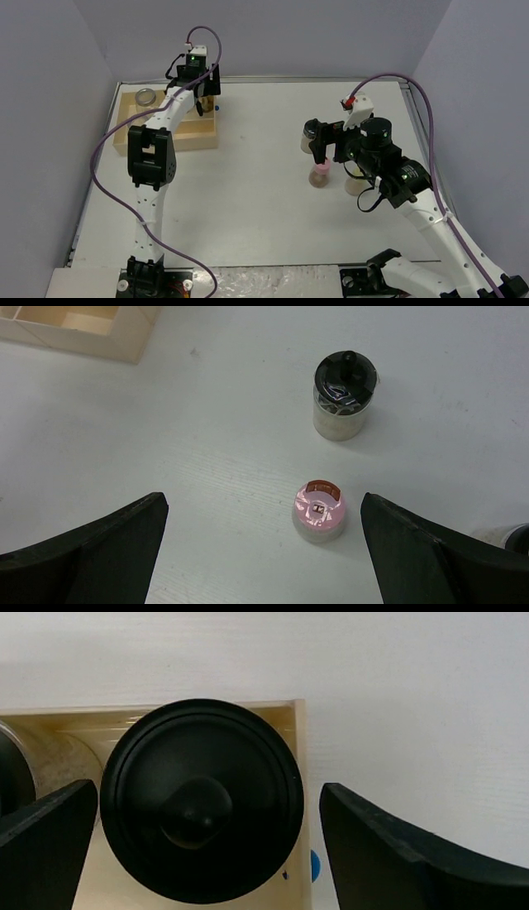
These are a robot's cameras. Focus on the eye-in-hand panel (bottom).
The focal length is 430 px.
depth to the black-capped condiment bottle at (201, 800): 0.090 meters.
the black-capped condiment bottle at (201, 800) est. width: 0.061 meters.
